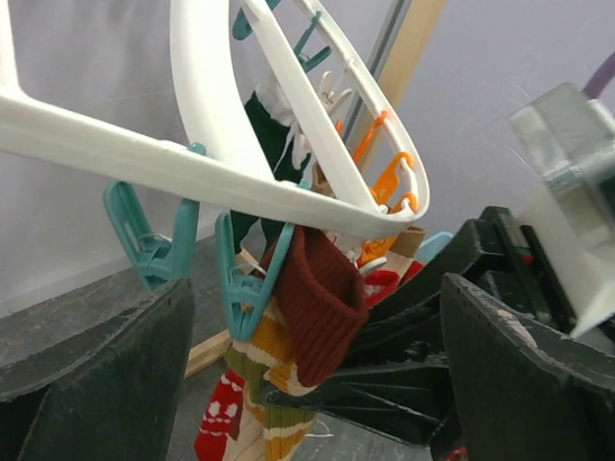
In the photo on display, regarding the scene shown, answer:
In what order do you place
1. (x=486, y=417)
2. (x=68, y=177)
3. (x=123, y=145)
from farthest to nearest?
(x=68, y=177) > (x=123, y=145) > (x=486, y=417)

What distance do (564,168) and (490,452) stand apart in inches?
3.37

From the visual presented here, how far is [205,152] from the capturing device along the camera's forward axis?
169mm

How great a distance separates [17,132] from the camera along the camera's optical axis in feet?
0.39

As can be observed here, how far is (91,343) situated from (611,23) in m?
0.69

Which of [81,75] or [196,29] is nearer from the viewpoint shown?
[196,29]

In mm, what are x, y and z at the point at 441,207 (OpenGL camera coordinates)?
(226, 39, -813)

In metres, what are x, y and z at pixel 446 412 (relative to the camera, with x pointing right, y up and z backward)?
(0.059, -0.077, -0.203)

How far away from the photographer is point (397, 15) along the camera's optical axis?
0.74 metres

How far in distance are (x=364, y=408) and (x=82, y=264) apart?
0.51 meters

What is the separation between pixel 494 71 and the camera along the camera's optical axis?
2.252 feet

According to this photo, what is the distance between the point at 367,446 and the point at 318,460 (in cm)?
6.4

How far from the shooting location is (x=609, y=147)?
13.7 centimetres

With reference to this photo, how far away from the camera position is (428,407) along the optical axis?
0.681ft

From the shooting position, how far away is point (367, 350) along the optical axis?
0.20m

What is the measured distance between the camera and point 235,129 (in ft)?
0.58

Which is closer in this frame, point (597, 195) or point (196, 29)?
point (597, 195)

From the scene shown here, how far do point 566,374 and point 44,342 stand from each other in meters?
0.58

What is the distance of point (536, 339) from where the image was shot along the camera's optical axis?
0.09 meters

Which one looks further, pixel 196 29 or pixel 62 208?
pixel 62 208

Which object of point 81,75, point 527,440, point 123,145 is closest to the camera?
point 527,440

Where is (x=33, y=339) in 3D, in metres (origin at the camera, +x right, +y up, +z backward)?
(-0.302, -0.120, -0.543)

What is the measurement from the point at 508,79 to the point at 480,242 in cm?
58.2
